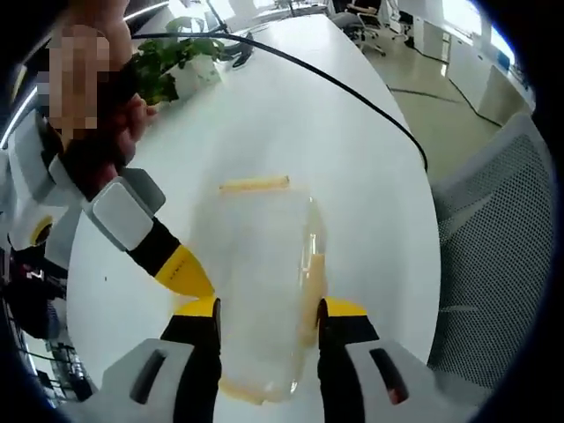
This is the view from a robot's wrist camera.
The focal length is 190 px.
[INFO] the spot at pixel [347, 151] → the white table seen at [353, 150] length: 0.9 centimetres
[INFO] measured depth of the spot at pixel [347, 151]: 23.0 centimetres
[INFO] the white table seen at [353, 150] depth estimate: 22.8 centimetres
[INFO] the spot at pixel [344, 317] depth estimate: 8.3 centimetres
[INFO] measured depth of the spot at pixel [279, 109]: 30.9 centimetres
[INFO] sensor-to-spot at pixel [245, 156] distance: 28.2 centimetres
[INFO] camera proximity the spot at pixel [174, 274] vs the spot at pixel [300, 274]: The spot at pixel [174, 274]
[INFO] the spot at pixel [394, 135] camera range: 21.8 centimetres
